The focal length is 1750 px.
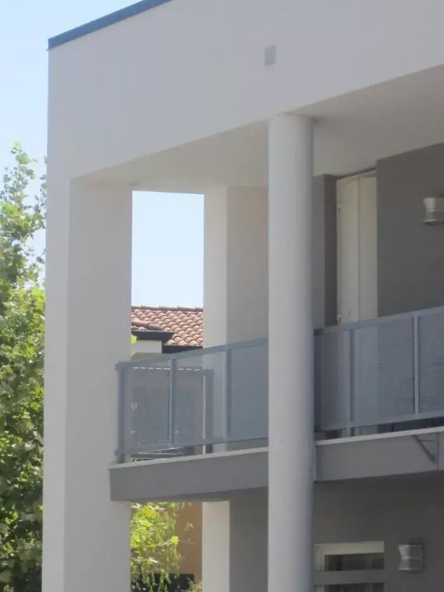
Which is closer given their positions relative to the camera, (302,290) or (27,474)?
(302,290)

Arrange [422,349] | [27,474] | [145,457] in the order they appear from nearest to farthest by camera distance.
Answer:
[422,349] < [145,457] < [27,474]

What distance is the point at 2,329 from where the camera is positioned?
2669 centimetres

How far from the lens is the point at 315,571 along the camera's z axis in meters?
19.5

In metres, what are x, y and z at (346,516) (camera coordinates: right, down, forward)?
(1.36, 2.40, 19.01)

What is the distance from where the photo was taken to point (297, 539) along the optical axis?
16.5m

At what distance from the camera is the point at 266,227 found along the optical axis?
20.9m

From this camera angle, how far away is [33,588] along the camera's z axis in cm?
2626

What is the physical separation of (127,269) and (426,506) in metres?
4.33

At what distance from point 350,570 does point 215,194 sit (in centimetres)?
493

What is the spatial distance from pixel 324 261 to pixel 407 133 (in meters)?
2.40

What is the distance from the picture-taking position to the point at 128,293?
19.6 meters

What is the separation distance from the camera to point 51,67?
2036 centimetres

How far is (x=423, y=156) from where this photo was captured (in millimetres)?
18487

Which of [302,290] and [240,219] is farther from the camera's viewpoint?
[240,219]

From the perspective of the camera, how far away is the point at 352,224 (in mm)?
19772

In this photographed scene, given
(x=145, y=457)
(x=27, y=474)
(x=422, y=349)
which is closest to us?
(x=422, y=349)

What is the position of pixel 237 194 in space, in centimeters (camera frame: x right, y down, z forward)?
(18, -120, 2083)

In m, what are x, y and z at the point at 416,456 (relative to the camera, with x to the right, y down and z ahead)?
(1.76, 1.45, 15.73)

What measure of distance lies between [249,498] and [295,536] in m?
3.66

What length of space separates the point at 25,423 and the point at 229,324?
6.69 m

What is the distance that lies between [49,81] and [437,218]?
5054 mm

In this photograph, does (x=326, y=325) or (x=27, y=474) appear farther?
(x=27, y=474)
